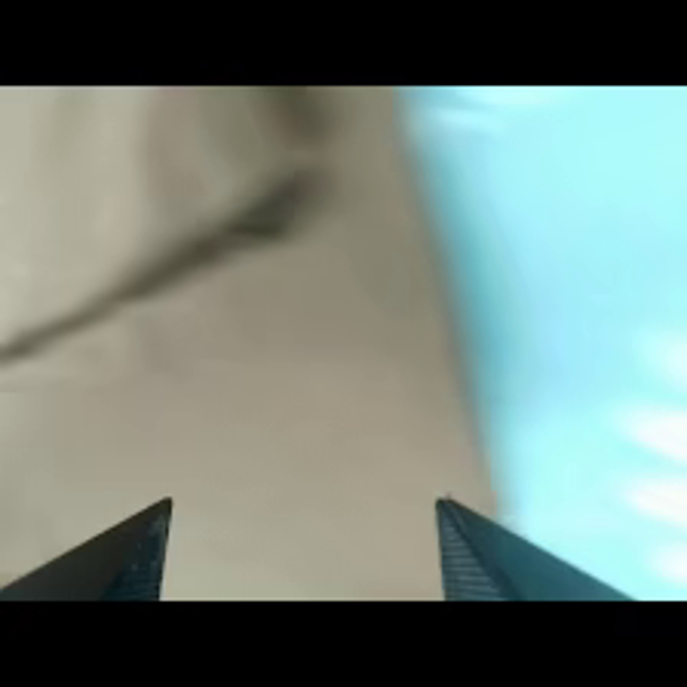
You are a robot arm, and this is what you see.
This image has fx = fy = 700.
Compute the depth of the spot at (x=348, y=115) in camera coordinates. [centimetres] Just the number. 19.7
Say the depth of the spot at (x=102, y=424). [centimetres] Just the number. 35.6
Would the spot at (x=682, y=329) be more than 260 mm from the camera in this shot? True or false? False.
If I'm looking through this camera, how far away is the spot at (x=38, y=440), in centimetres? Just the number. 40.8
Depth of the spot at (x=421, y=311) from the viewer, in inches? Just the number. 8.1
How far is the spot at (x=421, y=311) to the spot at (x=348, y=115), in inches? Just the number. 2.3
